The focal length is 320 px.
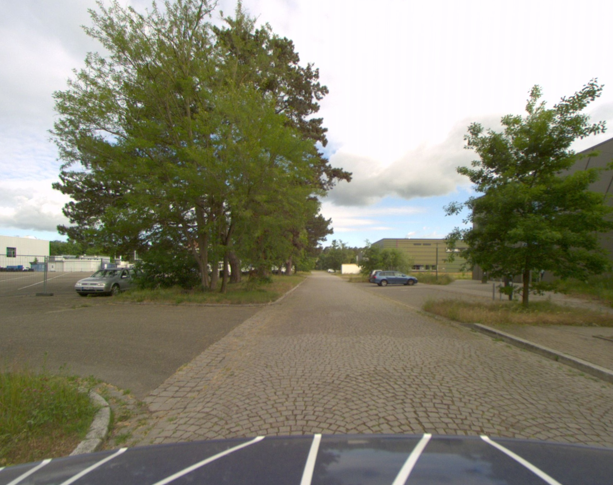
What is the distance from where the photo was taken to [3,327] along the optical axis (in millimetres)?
8790

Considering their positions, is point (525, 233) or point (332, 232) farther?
point (332, 232)

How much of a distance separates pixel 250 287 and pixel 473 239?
14.3m

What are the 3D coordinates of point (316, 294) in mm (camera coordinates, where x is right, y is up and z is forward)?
(655, -3320, 20160)

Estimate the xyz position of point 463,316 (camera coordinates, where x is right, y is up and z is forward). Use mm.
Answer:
(4876, -2289, 9653)

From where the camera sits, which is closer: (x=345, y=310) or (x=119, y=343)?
(x=119, y=343)

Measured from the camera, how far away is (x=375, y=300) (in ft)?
56.4

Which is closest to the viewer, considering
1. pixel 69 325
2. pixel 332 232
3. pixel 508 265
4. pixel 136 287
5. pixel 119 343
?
pixel 119 343

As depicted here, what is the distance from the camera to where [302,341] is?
724 centimetres

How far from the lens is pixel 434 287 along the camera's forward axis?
26.4 metres

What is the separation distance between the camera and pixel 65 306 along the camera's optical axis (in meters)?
13.7

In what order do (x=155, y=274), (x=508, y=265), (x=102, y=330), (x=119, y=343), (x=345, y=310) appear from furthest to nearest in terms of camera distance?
1. (x=155, y=274)
2. (x=345, y=310)
3. (x=508, y=265)
4. (x=102, y=330)
5. (x=119, y=343)

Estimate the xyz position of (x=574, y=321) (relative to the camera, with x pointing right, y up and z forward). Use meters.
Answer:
(7.14, -2.10, 8.18)

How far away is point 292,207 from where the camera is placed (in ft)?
43.3

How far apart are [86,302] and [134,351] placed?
35.8 feet

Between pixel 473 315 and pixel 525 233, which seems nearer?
pixel 525 233

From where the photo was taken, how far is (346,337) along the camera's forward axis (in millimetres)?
7579

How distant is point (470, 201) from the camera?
34.2 feet

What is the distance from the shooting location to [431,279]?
33587 mm

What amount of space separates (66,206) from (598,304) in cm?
2815

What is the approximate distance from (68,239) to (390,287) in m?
23.4

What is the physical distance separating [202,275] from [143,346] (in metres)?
9.24

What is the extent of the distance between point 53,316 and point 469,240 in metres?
14.3
